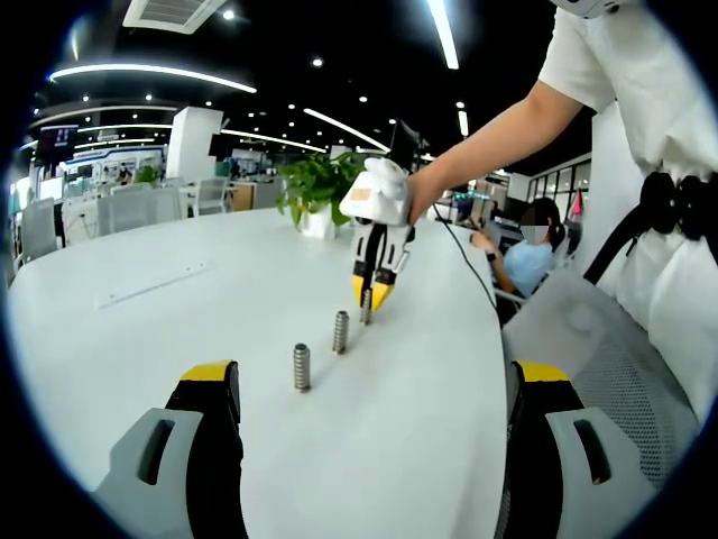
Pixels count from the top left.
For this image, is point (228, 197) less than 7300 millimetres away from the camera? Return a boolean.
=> True
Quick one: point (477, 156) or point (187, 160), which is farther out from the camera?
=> Point (187, 160)
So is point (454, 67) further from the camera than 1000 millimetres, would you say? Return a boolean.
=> True
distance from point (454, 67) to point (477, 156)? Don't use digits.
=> Three thousand three hundred fifty-nine millimetres
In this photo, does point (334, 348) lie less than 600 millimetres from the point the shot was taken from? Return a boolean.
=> True
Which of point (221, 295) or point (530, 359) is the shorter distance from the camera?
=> Point (530, 359)
